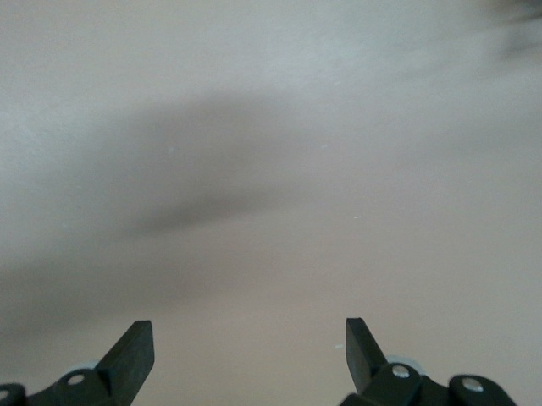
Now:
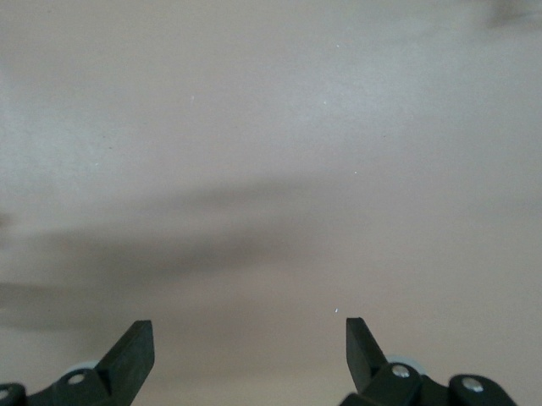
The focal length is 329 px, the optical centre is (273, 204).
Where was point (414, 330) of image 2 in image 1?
[410, 356]
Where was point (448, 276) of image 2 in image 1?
[443, 307]
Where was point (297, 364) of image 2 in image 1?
[298, 394]
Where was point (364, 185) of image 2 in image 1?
[362, 230]
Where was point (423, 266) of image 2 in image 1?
[420, 301]
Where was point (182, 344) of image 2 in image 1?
[182, 388]
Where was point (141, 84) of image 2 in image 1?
[106, 134]
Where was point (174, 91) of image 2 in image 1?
[147, 142]
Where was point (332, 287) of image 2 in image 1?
[331, 326]
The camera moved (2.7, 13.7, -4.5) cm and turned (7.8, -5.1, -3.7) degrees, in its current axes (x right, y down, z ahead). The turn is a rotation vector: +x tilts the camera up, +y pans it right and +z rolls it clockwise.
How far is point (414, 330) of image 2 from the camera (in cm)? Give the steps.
Match in image 1: (410, 356)
Lens distortion: small
Corrected for the turn = (410, 356) rotated by (-7.8, 5.1, 3.7) degrees = (446, 434)
Parallax in y = 434 - 330 = 104 px
Pixels from centre = 434 - 204 = 230 px
Depth = (focal length * move down - pixels from centre * move ahead) / parallax = (329 * 13.7 - 230 * (-4.5)) / 104 = (4507.3 - (-1035)) / 104 = 5542.3 / 104 = 53.3 cm
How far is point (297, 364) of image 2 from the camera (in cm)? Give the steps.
Match in image 1: (298, 394)
Lens distortion: small
Corrected for the turn = (298, 394) rotated by (-7.8, 5.1, 3.7) degrees = (316, 464)
Parallax in y = 464 - 364 = 100 px
Pixels from centre = 464 - 204 = 260 px
Depth = (focal length * move down - pixels from centre * move ahead) / parallax = (329 * 13.7 - 260 * (-4.5)) / 100 = (4507.3 - (-1170)) / 100 = 5677.3 / 100 = 56.8 cm
